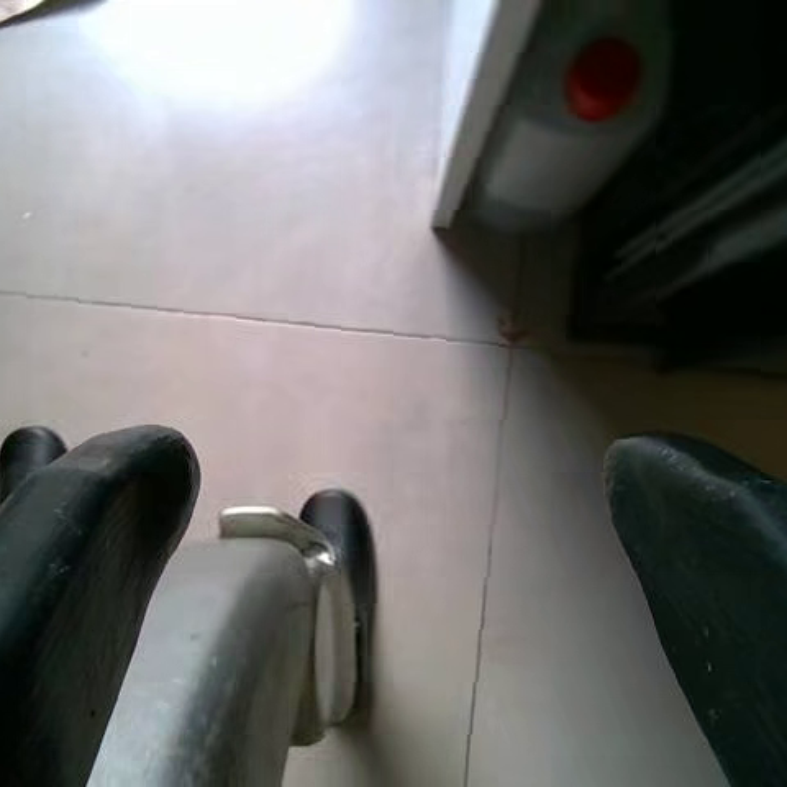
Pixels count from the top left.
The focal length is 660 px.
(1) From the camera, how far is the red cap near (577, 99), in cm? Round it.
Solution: It's roughly 38 cm from the lens.
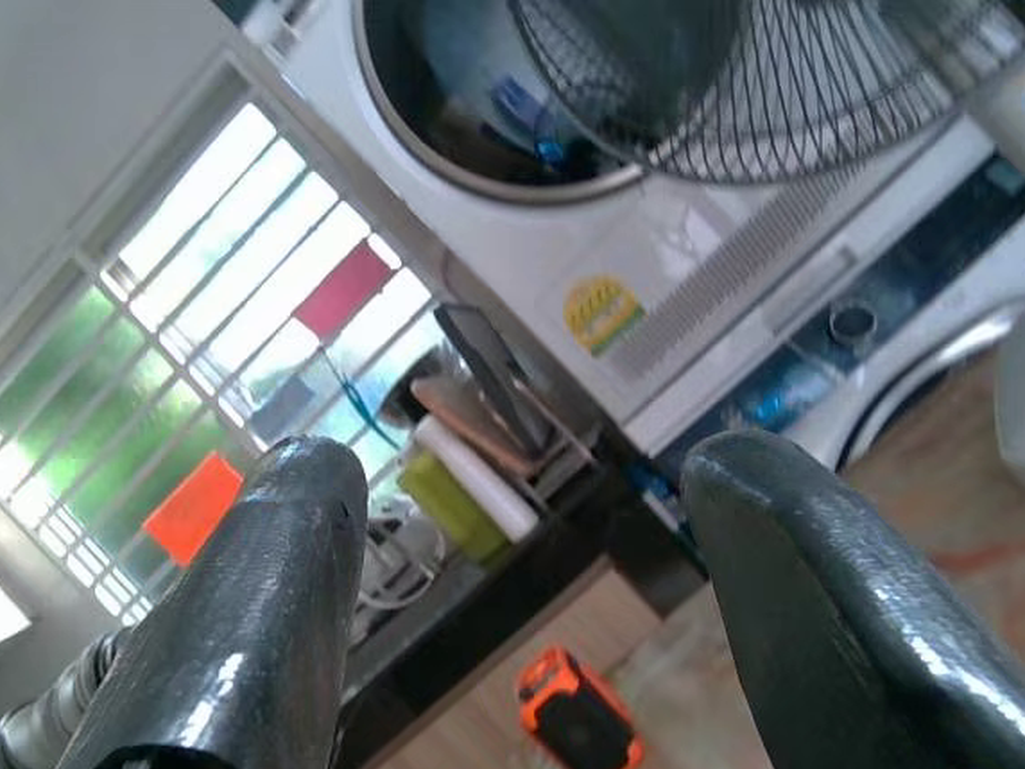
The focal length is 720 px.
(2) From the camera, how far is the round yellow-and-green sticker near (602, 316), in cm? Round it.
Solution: It's roughly 87 cm from the lens.
